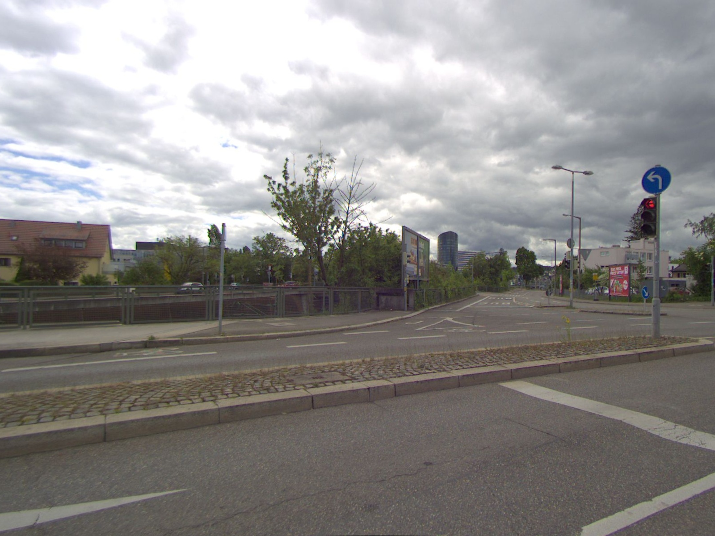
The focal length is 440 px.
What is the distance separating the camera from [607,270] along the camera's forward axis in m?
40.0

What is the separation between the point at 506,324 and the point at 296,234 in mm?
9801

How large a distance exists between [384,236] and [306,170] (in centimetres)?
710

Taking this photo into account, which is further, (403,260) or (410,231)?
(410,231)

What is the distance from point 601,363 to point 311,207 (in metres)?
12.3

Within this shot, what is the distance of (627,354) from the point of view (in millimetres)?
7811

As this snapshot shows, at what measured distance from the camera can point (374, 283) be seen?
74.3ft

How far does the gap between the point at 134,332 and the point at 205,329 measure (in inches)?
65.3

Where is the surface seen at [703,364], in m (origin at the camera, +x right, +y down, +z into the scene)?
(5.88, 1.58, 7.17)

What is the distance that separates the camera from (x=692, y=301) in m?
29.5

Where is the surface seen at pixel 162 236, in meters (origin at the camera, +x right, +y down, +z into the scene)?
(-33.21, -5.19, 77.03)

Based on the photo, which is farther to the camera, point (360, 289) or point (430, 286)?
point (430, 286)

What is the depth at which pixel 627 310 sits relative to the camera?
20.1 metres

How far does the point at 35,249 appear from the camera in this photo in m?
51.9

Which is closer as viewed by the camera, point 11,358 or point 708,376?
point 708,376

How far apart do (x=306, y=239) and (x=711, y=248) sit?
3233 centimetres

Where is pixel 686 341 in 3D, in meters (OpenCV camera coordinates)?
(6.78, 1.47, 8.74)

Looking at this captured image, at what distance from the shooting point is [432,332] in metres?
12.0

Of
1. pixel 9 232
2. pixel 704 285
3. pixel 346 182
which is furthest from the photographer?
pixel 9 232

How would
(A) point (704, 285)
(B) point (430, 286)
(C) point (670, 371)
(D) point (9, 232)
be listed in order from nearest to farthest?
1. (C) point (670, 371)
2. (B) point (430, 286)
3. (A) point (704, 285)
4. (D) point (9, 232)

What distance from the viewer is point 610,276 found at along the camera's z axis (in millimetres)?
39241

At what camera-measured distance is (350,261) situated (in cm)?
2076

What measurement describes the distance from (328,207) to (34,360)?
11766 mm
